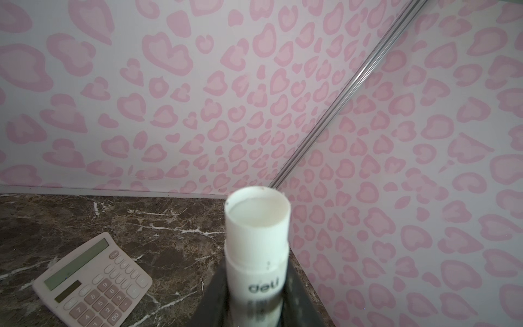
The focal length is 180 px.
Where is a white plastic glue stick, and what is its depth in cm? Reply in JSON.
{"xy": [258, 220], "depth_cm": 5.9}
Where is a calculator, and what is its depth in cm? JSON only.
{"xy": [95, 285], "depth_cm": 32.9}
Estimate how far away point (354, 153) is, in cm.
68.8
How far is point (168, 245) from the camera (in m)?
0.48
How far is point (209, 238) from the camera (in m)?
0.56
